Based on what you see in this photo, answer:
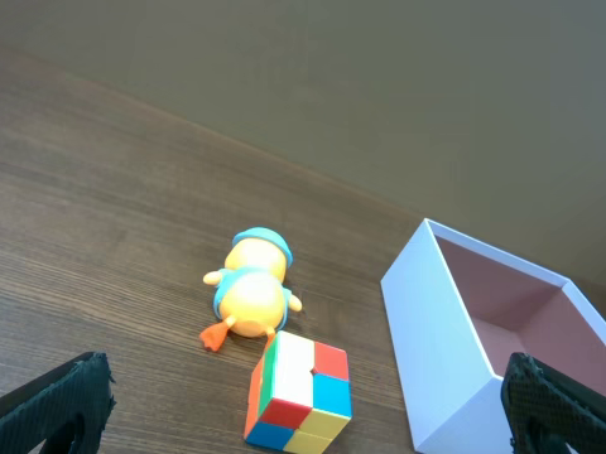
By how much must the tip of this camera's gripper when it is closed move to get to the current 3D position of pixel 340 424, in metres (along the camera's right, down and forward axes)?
(0.021, 0.080, 0.139)

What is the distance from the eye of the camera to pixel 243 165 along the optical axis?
1.766 ft

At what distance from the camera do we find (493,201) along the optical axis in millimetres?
652

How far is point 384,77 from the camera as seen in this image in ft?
1.813

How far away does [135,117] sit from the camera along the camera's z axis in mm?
522

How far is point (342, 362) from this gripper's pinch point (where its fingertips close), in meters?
0.178

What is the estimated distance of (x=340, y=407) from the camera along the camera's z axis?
0.769 feet

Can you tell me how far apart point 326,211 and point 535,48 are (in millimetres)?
349

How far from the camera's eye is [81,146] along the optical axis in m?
0.423

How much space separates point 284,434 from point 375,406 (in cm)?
9.8

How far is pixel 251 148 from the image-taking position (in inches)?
23.37

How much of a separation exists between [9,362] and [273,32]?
459mm

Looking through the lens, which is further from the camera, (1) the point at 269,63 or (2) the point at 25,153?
(1) the point at 269,63

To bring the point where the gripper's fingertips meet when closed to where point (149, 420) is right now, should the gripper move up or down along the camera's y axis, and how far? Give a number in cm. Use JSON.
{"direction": "down", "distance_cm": 7.7}

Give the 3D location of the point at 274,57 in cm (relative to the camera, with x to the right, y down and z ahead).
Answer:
(-3.7, -22.4, 54.1)

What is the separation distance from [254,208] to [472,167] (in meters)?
0.358

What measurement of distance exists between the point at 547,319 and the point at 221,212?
37.5 centimetres

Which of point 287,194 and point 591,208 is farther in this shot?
point 591,208

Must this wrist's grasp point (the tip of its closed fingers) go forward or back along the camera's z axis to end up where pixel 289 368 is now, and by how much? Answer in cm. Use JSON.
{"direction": "forward", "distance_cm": 14.7}

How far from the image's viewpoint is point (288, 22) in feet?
1.702

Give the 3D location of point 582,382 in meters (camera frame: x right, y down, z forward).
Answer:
(0.267, 0.149, 0.382)

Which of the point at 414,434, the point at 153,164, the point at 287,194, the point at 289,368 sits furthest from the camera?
the point at 287,194

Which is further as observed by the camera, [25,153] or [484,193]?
[484,193]

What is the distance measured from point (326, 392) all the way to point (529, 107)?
525mm

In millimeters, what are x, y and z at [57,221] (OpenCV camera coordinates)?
(-196, -4, 327)

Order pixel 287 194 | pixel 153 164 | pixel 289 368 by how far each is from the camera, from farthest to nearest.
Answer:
1. pixel 287 194
2. pixel 153 164
3. pixel 289 368

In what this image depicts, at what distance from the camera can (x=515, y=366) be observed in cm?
8.9
